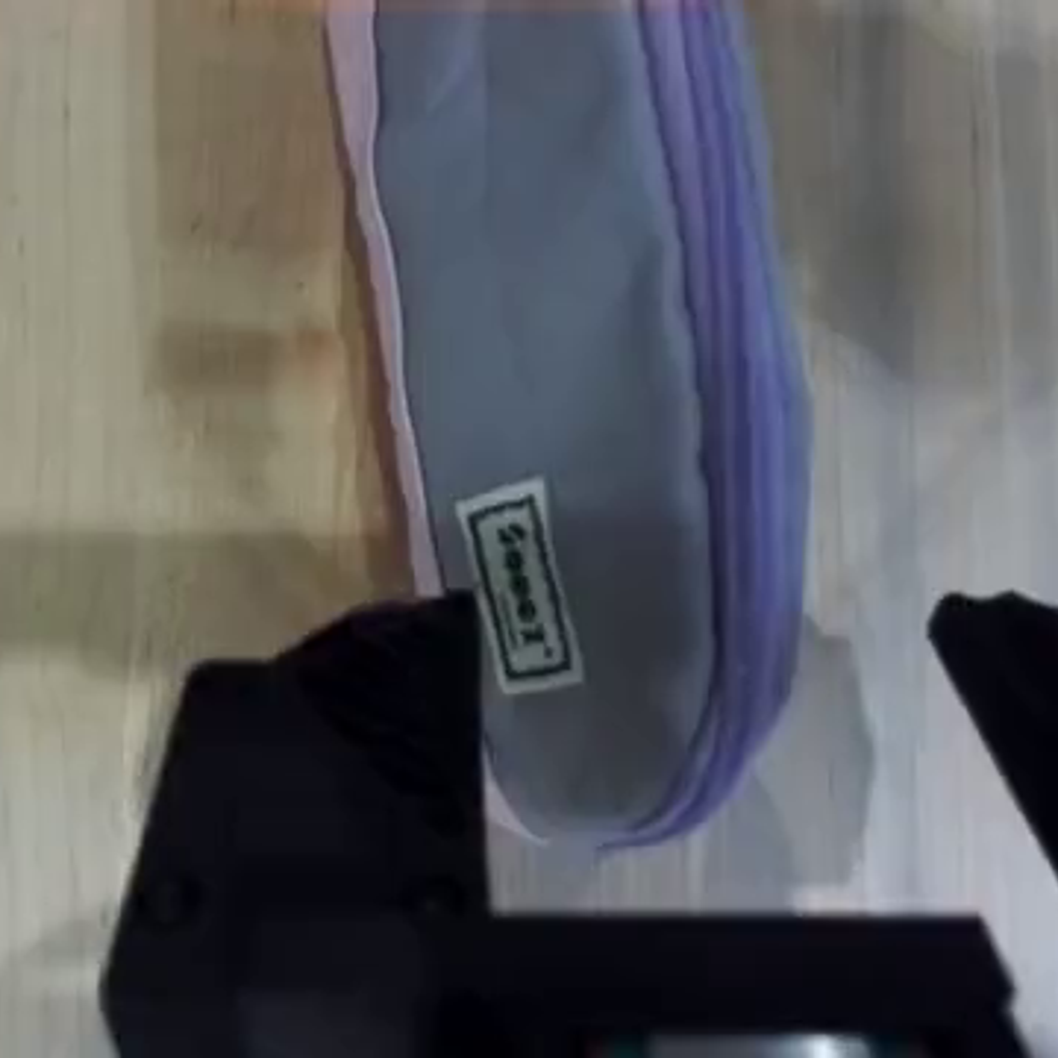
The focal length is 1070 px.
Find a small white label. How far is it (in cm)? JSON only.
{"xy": [521, 589], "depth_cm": 20.7}
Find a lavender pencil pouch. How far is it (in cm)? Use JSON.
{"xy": [580, 383], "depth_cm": 19.7}
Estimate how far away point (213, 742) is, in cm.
13.1
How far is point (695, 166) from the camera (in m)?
0.183
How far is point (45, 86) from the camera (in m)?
0.259
